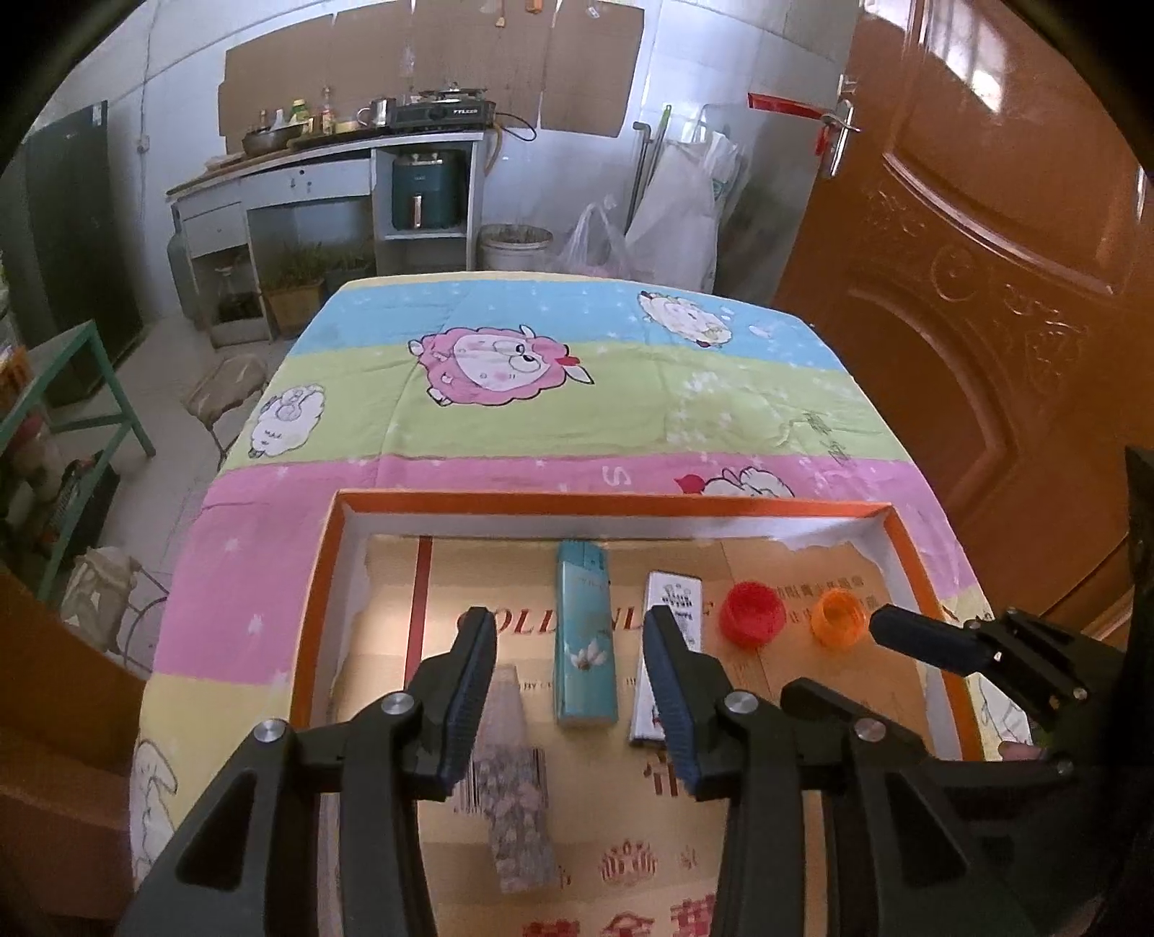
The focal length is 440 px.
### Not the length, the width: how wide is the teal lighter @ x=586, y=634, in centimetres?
2.2 centimetres

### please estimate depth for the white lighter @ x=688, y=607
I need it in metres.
0.181 metres

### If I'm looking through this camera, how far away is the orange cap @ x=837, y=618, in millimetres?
190 millimetres

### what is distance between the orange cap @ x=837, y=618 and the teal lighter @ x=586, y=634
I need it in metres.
0.131 metres

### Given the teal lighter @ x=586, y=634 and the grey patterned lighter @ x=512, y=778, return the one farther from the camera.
The teal lighter

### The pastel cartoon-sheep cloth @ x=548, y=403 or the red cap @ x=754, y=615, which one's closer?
The red cap

